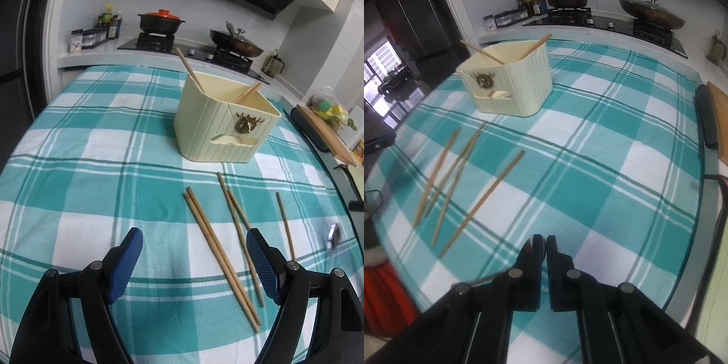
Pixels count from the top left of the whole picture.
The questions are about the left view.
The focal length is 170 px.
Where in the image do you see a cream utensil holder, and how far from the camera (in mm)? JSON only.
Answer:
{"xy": [222, 126], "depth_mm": 244}

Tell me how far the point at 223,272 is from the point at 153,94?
434 mm

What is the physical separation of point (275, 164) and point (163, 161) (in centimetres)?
26.3

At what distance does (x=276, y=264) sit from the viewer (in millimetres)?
72

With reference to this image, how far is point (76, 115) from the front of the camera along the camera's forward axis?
30.7 centimetres

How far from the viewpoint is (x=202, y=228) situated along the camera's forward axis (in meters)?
0.225

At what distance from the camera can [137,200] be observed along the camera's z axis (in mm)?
231

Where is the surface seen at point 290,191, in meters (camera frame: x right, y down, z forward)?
(0.234, 0.020, 0.321)

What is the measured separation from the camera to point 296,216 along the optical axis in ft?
0.926

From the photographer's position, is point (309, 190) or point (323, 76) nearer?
point (309, 190)

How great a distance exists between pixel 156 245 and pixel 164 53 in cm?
71.1

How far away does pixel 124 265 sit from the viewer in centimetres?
8.2

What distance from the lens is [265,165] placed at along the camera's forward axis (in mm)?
350

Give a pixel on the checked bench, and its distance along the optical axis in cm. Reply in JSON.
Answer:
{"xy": [83, 168], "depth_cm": 23.8}

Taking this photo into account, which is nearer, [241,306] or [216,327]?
[216,327]

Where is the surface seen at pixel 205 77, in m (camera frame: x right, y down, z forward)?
(0.043, -0.200, 0.285)

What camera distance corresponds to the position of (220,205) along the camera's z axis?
0.840 feet

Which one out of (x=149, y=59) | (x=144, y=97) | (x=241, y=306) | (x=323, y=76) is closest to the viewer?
(x=241, y=306)

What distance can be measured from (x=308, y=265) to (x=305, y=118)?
561 millimetres
